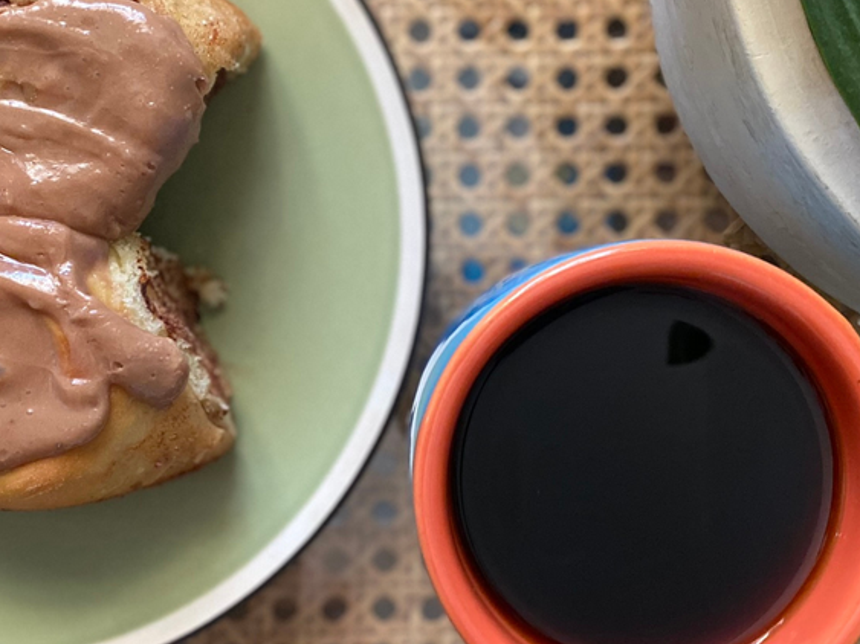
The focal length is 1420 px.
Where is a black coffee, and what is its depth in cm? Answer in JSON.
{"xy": [642, 475], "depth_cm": 30.4}
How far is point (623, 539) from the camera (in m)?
0.303
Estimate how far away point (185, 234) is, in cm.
34.8
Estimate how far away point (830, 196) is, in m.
0.265
